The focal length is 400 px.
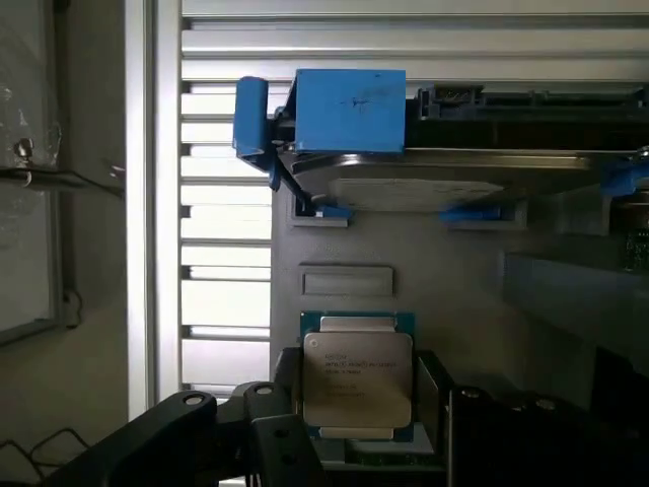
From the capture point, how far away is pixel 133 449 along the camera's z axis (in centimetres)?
7.6

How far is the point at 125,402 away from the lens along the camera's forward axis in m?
1.138

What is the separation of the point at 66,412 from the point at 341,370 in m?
1.340

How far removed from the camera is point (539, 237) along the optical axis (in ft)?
0.793

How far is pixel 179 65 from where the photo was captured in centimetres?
25.7

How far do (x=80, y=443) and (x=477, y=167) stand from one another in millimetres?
1420

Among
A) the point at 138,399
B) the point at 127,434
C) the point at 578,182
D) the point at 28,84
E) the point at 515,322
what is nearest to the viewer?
the point at 127,434

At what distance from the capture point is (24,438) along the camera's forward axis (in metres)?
1.168

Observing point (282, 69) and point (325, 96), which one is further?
point (282, 69)

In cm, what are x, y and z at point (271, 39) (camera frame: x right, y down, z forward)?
(-3.3, -13.3, 25.3)

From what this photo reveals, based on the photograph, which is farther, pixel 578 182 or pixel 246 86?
pixel 578 182

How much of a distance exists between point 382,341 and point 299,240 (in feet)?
0.403

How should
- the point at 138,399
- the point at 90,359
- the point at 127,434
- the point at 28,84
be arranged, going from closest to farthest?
1. the point at 127,434
2. the point at 138,399
3. the point at 28,84
4. the point at 90,359

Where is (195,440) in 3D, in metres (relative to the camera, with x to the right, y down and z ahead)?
(-0.030, 0.045, 0.092)

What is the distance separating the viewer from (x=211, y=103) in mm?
257

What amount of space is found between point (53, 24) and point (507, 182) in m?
1.307

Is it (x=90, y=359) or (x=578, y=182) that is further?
(x=90, y=359)

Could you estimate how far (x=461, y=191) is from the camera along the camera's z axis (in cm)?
15.0

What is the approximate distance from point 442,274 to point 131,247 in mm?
202

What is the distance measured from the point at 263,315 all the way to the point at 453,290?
0.401ft

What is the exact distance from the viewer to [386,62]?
25.0 centimetres

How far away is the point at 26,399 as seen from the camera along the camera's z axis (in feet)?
3.808

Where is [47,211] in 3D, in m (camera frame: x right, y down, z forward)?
(-0.710, -0.094, 1.014)
